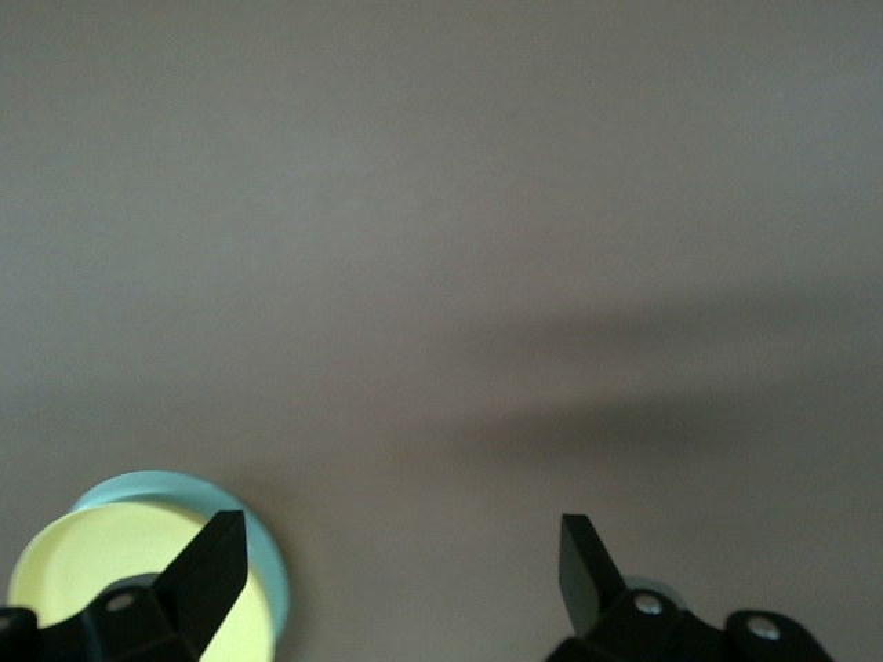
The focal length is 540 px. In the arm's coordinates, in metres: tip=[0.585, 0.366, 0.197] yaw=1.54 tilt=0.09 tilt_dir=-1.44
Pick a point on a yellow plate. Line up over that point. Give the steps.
Yellow plate: pixel (97, 573)
Going straight down, the gripper lands at: (453, 383)
Error right in the image ≈ -0.254 m
Error up in the image ≈ -0.135 m
Image right, in the arm's axes = (cos(yaw), sin(yaw)) = (cos(1.54), sin(1.54)) = (0.031, 1.000)
Image up, in the arm's axes = (-sin(yaw), cos(yaw)) = (-1.000, 0.031)
Move = error right · image right + error up · image up = -0.254 · (0.031, 1.000) + (-0.135) · (-1.000, 0.031) = (0.127, -0.258) m
Target = tip + move = (0.585, 0.366) + (0.127, -0.258) = (0.712, 0.108) m
Length of the move = √(0.127² + (-0.258)²) = 0.288 m
Lined up already (within 0.02 m)? 0.288 ≥ 0.02, so no
